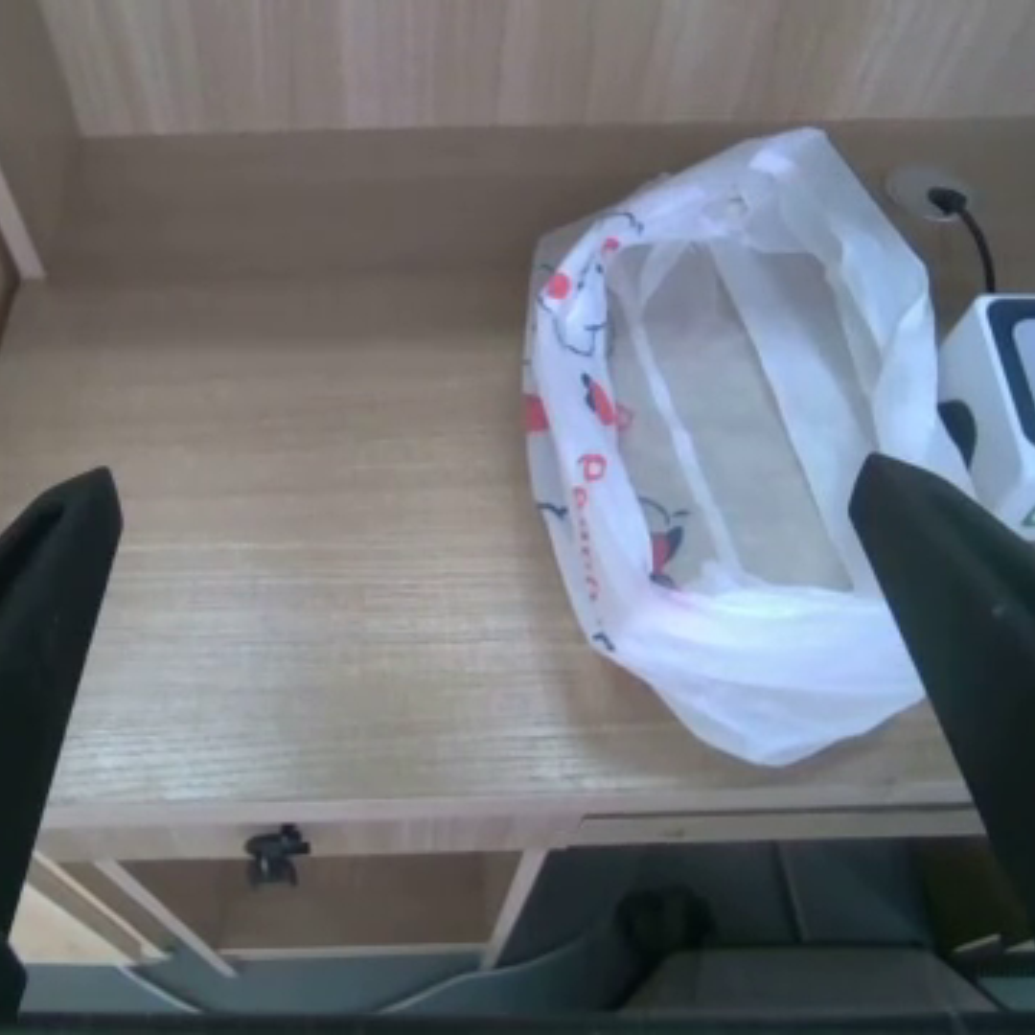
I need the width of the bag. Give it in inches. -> 8.0 inches
